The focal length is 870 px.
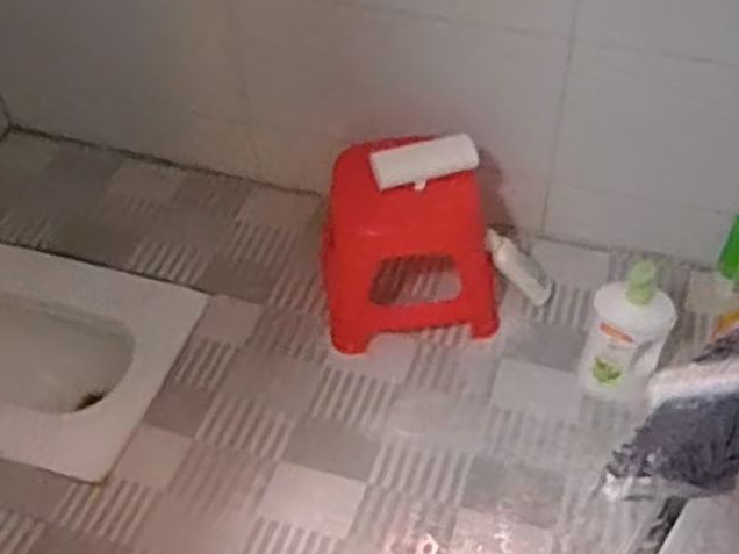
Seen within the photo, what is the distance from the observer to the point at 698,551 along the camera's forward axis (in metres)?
1.244

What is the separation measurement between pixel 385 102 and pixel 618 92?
1.505 ft

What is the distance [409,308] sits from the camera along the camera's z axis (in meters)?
1.523

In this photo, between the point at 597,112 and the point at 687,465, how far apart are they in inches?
43.71

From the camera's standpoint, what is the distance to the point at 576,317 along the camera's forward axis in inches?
61.98

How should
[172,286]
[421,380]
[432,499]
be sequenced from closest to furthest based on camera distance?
[432,499] → [421,380] → [172,286]

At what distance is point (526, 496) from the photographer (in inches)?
53.11

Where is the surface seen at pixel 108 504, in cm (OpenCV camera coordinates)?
(-40.3, 35.4, 136.2)

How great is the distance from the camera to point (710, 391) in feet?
2.724

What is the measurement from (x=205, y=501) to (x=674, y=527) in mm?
855

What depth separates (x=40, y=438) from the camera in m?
1.476

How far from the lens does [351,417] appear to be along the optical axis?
1462 mm

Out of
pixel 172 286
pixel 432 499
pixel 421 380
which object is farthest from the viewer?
pixel 172 286

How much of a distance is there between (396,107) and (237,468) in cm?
79.2

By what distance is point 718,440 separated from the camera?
707 mm

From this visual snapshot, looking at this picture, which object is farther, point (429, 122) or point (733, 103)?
point (429, 122)

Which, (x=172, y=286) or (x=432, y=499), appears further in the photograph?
(x=172, y=286)

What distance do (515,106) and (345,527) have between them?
2.937 ft

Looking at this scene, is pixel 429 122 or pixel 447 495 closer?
pixel 447 495

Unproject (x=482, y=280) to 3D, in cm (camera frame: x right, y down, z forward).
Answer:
(20.1, 0.6, 152.2)

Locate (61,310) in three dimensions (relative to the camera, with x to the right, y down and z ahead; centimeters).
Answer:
(-58.6, 6.5, 168.6)

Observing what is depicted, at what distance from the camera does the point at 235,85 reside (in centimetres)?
171.4

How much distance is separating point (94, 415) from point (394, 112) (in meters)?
0.817
